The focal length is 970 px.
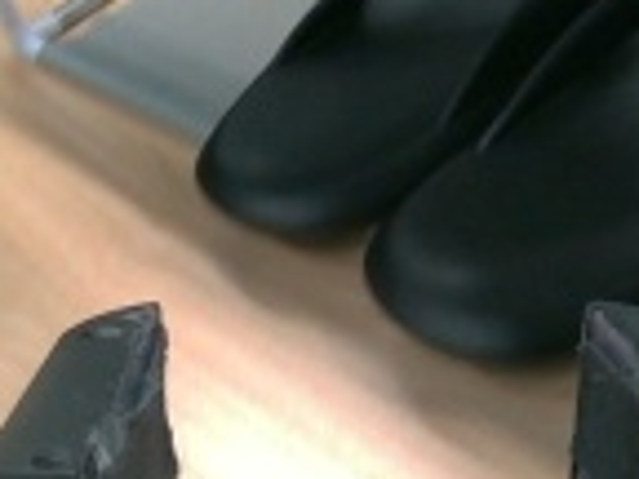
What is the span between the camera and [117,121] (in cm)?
44.0

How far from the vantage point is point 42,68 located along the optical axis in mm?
484

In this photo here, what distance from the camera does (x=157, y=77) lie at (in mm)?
450

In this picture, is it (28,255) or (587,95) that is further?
(28,255)

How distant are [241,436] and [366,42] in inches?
6.59

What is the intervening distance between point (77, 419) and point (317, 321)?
10.17 inches

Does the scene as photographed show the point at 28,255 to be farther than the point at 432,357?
Yes

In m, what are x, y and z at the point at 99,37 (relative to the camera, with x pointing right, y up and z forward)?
(-0.109, 0.099, 0.485)

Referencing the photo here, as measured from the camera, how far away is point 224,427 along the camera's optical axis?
30.8 centimetres

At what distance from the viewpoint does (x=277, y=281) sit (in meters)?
0.35

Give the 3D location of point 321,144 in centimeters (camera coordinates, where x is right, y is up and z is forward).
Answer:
(0.0, 3.3, 34.1)

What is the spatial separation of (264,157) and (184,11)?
17.8 centimetres

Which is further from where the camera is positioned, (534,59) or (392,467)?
(534,59)

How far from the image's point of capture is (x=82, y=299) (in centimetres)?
36.3

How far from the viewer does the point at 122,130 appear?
436 mm

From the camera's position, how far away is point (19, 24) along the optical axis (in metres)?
0.49

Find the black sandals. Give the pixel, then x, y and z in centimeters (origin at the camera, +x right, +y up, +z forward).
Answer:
[623,82], at (10.5, 5.4, 34.2)

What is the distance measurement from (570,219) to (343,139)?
8.6 centimetres
